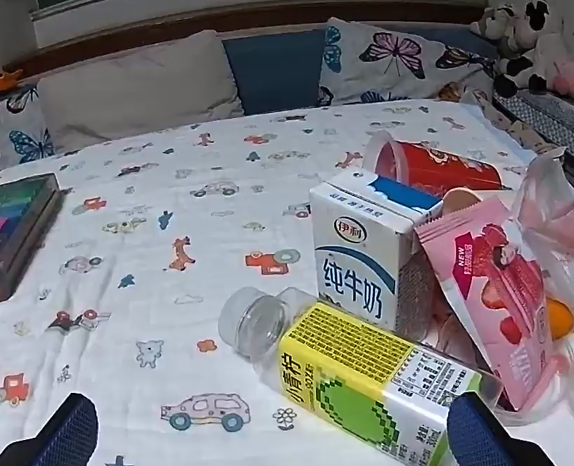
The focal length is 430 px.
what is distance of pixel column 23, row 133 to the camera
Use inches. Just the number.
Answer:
46.2
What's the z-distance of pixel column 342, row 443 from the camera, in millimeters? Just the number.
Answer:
217
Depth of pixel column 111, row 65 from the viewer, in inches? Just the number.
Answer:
45.9
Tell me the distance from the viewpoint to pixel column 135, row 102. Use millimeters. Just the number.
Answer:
1173
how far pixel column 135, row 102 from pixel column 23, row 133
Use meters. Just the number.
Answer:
0.397
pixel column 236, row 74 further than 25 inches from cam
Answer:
yes
